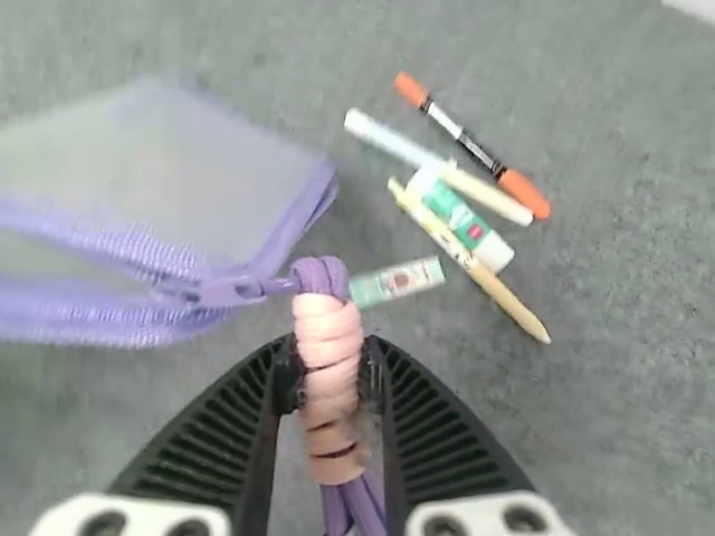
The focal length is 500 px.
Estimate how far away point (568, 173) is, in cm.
34.6
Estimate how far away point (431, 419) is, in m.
0.098
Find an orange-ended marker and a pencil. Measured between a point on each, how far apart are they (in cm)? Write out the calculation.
Orange-ended marker: pixel (509, 179), depth ~ 33.3 cm
Pencil: pixel (426, 218), depth ~ 32.3 cm
Difference across the image ~ 6.3 cm
Depth difference = 33.3 - 32.3 = 1.0 cm
Straight-line distance = sqrt(difference across the image**2 + depth difference**2) = sqrt(6.3**2 + 1.0**2) = 6.4 cm
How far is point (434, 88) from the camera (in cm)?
34.6
